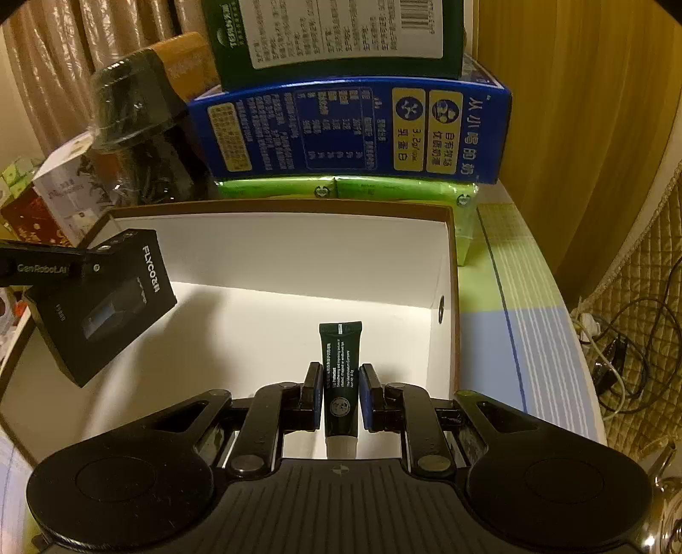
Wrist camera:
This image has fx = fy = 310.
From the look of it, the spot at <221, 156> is 277 mm from the camera.
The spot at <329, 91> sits 213 mm from the camera.
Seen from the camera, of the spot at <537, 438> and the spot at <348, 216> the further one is the spot at <348, 216>.
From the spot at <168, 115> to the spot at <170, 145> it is 47 mm.
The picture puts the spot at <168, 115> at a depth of 237 mm.
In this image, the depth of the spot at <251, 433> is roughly 67 mm.
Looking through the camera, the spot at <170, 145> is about 280 mm away.
